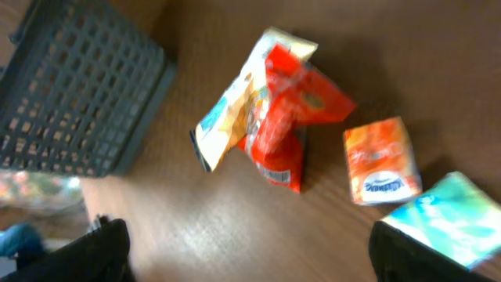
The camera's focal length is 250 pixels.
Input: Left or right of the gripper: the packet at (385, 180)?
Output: right
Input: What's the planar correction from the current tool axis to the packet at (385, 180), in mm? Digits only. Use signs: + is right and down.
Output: [119, 52]
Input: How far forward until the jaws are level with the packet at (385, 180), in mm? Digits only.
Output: 115
